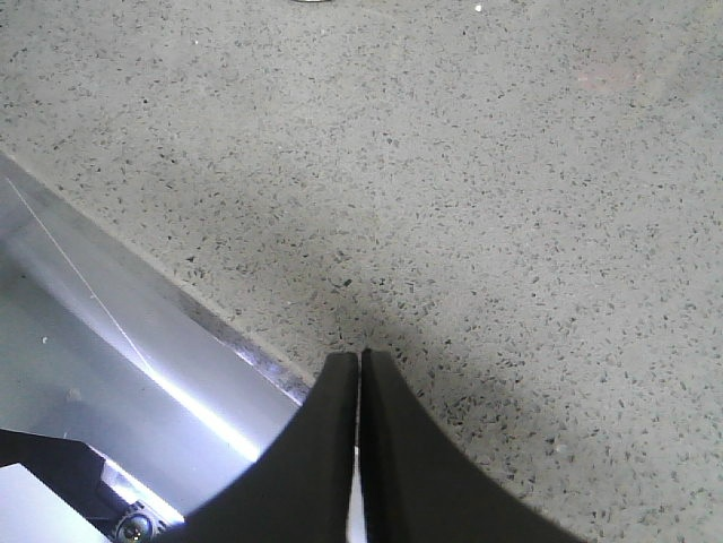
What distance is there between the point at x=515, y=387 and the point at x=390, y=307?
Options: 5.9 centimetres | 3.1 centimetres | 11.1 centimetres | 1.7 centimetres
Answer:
5.9 centimetres
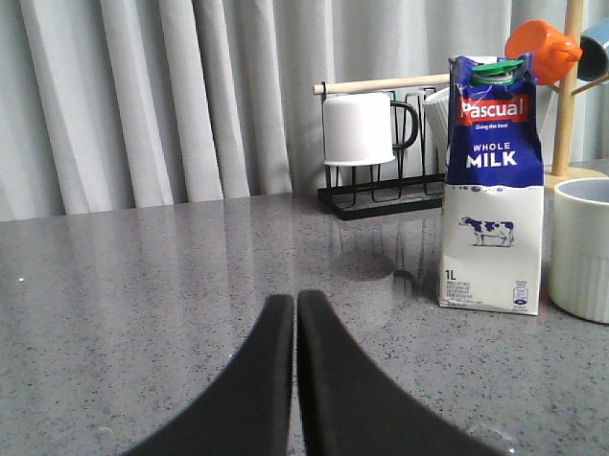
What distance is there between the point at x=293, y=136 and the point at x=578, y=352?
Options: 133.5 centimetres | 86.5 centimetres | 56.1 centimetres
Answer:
56.1 centimetres
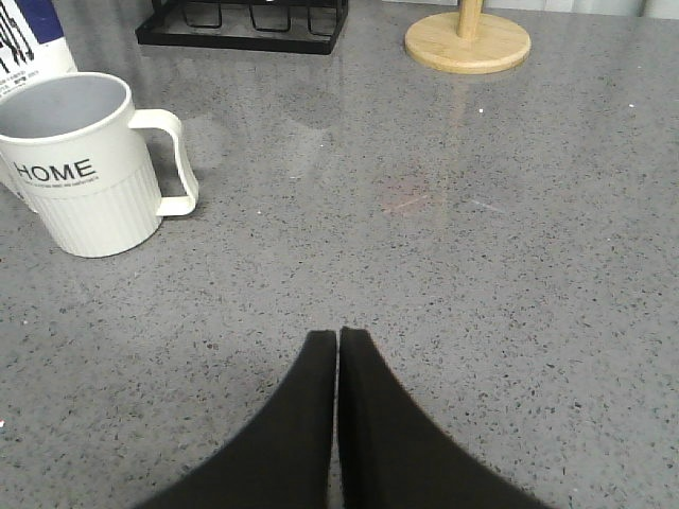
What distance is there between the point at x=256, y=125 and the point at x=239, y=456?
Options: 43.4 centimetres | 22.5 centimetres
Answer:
43.4 centimetres
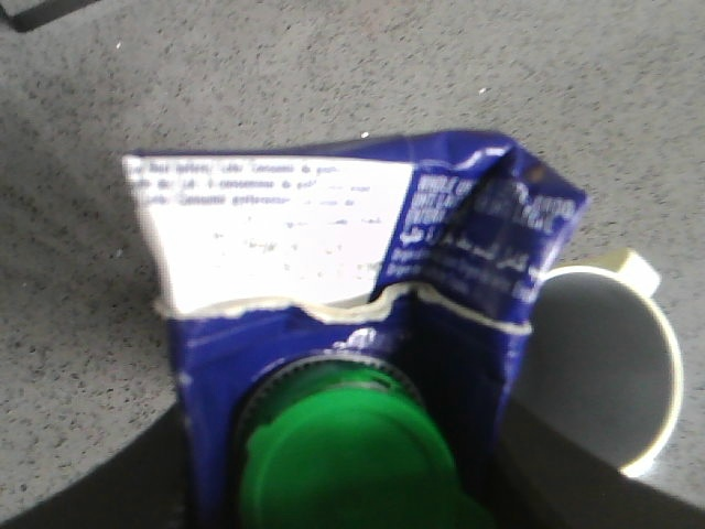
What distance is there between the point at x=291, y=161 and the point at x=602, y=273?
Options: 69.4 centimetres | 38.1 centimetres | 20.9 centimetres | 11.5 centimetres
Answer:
20.9 centimetres
